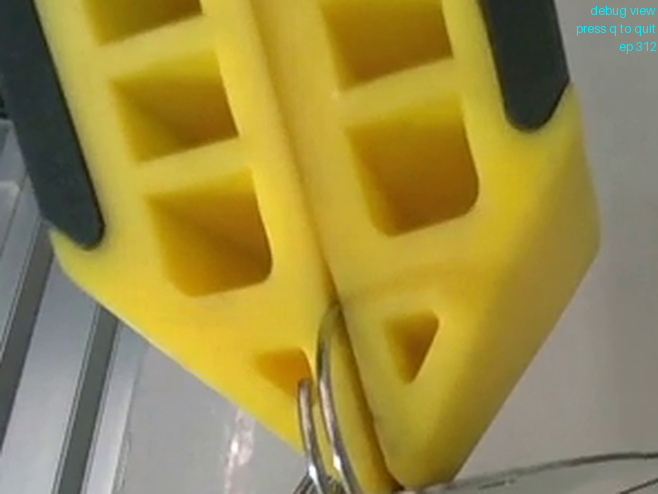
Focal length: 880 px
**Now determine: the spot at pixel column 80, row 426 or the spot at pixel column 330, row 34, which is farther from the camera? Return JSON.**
{"value": "spot at pixel column 80, row 426"}

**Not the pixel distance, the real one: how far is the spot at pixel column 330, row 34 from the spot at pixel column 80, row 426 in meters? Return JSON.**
{"value_m": 0.224}

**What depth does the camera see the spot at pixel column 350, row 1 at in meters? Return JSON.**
{"value_m": 0.079}

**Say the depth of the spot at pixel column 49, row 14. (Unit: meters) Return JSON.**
{"value_m": 0.086}

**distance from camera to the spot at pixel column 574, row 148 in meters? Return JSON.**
{"value_m": 0.073}

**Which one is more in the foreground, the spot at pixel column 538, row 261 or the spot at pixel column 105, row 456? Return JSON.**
{"value": "spot at pixel column 538, row 261"}

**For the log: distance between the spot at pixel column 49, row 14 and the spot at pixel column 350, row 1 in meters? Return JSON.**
{"value_m": 0.028}

